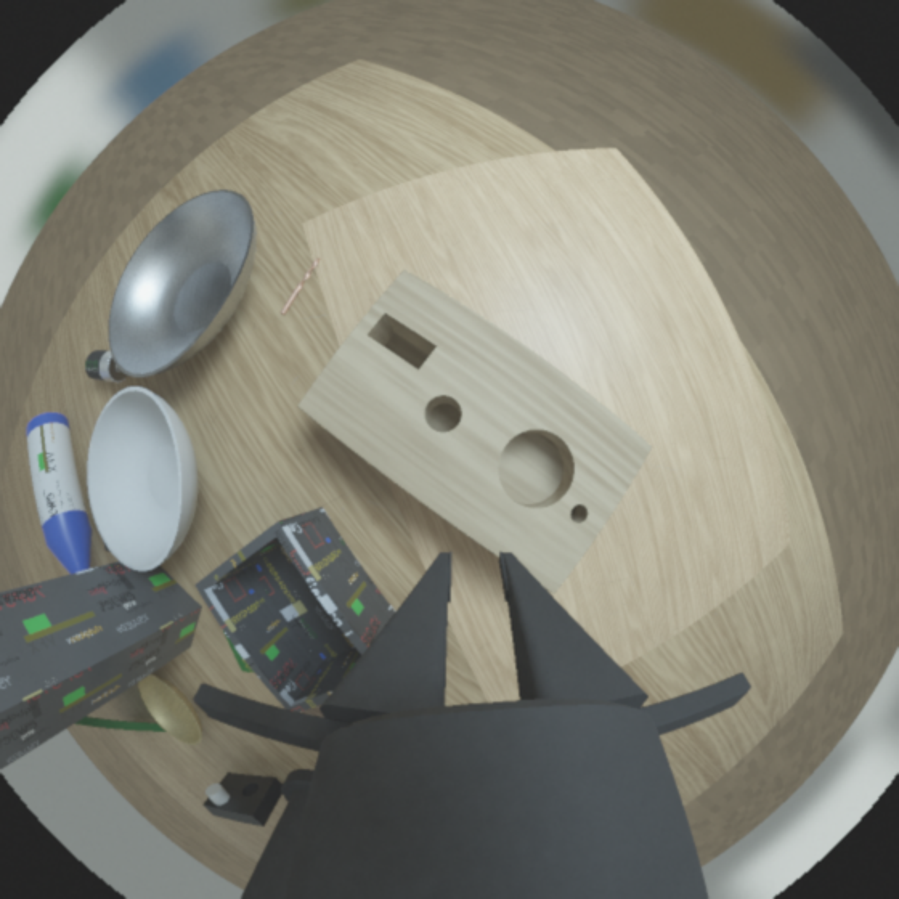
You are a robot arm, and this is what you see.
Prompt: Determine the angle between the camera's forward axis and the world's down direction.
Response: 3°

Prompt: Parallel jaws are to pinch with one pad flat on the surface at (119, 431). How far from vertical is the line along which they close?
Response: 61°

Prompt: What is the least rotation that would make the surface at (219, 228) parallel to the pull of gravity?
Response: 45°

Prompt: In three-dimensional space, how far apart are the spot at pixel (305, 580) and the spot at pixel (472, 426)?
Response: 12.6 centimetres

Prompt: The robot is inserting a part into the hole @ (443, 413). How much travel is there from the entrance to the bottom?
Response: 2.8 centimetres

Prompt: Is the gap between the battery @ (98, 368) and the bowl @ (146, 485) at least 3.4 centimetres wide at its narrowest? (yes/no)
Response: Yes

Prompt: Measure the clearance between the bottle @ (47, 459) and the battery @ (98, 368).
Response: 7.9 centimetres

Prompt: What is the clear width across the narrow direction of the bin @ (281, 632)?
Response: 7.4 centimetres

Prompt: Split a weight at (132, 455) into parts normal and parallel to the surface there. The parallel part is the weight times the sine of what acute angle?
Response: 41°

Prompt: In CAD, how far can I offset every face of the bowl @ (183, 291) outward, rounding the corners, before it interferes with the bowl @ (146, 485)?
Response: 0.8 centimetres

